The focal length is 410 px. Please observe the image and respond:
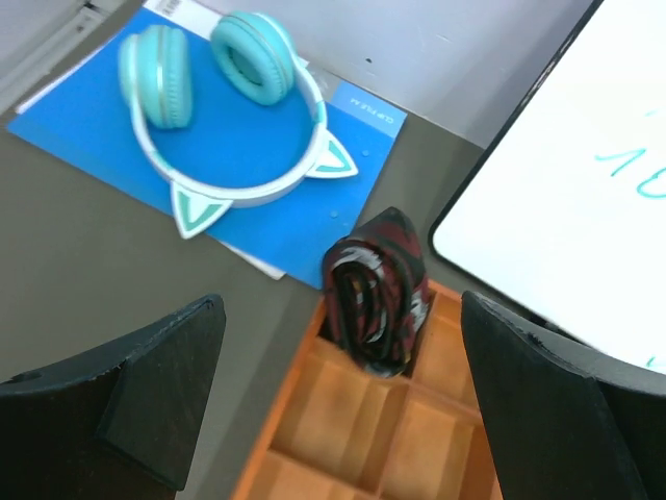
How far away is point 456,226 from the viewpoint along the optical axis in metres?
0.382

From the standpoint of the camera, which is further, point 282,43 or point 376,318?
point 282,43

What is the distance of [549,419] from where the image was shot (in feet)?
0.277

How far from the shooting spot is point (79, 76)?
39.6 cm

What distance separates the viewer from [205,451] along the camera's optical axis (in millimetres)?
301

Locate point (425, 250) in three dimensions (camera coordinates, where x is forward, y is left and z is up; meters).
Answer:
(0.415, -0.088, 0.000)

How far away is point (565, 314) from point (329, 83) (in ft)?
1.138

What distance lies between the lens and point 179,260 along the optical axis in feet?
1.155

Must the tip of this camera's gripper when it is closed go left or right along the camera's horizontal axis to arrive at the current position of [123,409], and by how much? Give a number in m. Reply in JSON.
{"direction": "left", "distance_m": 0.045}

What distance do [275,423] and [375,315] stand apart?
0.102 meters

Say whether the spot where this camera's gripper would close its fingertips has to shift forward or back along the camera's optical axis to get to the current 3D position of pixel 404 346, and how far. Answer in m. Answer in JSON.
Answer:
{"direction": "forward", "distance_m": 0.145}

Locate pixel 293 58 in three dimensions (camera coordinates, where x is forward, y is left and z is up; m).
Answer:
(0.395, 0.043, 0.187)

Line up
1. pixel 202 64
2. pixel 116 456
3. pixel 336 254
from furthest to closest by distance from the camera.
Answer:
pixel 202 64 → pixel 336 254 → pixel 116 456

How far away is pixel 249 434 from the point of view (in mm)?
313

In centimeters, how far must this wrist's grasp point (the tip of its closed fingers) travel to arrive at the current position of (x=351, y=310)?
14.9

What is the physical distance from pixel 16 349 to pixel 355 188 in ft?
1.033

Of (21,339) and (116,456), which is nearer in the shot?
(116,456)

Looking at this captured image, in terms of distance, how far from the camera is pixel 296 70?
402 mm

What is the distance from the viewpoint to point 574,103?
0.314 m

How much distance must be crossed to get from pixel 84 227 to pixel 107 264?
0.040 m

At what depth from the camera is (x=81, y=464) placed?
70mm

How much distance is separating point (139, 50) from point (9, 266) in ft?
0.671

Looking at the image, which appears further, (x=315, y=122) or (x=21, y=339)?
(x=315, y=122)

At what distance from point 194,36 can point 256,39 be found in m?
0.122

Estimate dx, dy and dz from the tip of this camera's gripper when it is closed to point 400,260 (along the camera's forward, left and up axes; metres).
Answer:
(0.134, -0.042, 0.012)

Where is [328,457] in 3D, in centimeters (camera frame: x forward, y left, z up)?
(31.6, 0.8, -16.2)

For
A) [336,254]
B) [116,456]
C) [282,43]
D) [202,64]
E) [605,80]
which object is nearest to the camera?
[116,456]
